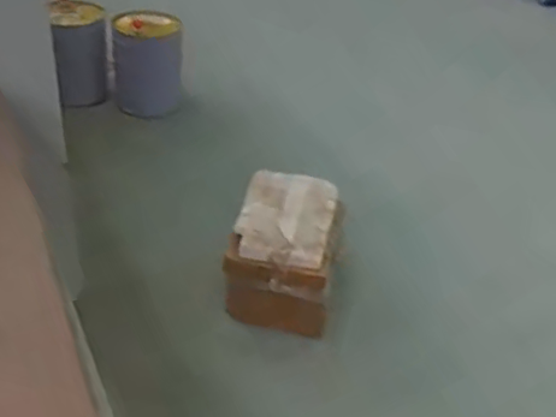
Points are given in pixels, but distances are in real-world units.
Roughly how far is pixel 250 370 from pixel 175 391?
44.9 centimetres

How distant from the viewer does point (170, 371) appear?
1425 millimetres

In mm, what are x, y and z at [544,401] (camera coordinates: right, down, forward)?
(585, 425, 1490)

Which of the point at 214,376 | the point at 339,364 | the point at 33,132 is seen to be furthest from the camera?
the point at 339,364

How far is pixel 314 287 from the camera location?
175.4cm

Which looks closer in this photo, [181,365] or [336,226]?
[181,365]

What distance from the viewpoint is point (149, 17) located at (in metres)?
2.737

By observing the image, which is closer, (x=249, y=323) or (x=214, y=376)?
(x=214, y=376)

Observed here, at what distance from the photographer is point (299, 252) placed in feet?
5.891

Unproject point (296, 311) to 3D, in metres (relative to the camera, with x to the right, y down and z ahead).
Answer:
(0.051, 0.284, 1.871)

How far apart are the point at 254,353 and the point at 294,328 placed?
0.129m

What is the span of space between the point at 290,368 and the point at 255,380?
0.099 metres

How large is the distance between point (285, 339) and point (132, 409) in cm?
57.0

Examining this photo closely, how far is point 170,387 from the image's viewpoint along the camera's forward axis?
1433mm

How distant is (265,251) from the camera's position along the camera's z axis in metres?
1.798

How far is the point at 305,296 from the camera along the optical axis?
1840mm

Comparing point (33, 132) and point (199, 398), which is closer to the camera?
point (33, 132)

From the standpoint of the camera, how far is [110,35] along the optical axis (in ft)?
9.227

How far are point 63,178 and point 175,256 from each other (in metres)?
0.563

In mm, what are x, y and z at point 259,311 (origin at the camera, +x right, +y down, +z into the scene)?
(-52, 287, 1888)

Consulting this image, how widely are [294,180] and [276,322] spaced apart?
42.0 cm

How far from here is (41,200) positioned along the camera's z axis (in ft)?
4.519

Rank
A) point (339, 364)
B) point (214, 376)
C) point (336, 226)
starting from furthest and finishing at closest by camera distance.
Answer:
point (336, 226) > point (339, 364) > point (214, 376)
